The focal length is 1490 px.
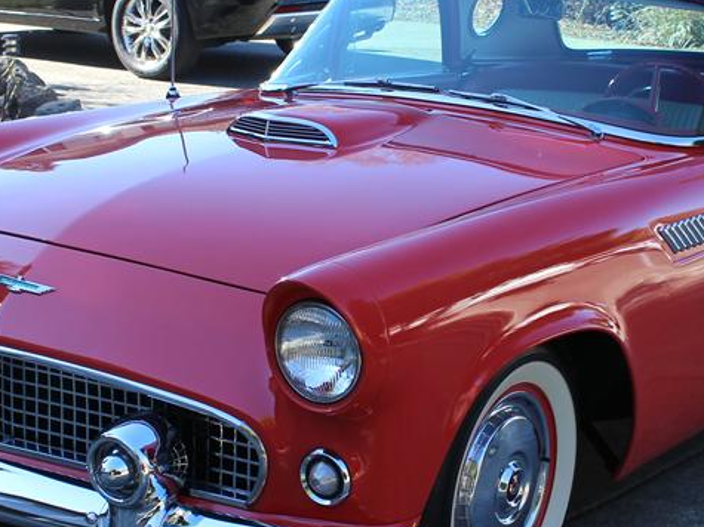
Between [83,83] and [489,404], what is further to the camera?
[83,83]

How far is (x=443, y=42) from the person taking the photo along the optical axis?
4704mm

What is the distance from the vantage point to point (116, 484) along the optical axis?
308 centimetres

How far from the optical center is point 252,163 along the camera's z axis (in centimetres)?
389

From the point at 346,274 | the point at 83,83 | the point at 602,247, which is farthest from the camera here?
the point at 83,83

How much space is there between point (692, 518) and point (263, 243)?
1679 mm

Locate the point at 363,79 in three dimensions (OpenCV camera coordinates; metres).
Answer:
(0.04, -0.58, 4.68)

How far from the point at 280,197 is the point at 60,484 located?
2.86 ft

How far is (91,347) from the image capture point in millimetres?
3247

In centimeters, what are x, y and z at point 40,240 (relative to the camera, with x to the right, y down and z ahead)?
(-74, -5, 355)

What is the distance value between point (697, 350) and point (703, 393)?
0.16 m

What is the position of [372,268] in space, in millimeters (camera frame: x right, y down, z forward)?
(42, 11, 3048)

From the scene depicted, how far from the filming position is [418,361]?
9.97ft

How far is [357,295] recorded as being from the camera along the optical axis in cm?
295

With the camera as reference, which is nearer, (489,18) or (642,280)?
(642,280)

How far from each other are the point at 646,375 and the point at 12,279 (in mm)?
1575

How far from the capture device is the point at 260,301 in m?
3.21

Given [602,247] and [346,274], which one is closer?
[346,274]

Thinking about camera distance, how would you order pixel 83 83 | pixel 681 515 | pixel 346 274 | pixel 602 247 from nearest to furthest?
pixel 346 274, pixel 602 247, pixel 681 515, pixel 83 83

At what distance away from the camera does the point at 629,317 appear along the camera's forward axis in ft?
11.9

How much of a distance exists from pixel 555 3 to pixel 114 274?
1.86 metres

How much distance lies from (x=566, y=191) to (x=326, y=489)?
3.54ft

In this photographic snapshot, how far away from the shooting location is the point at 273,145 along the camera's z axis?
406cm
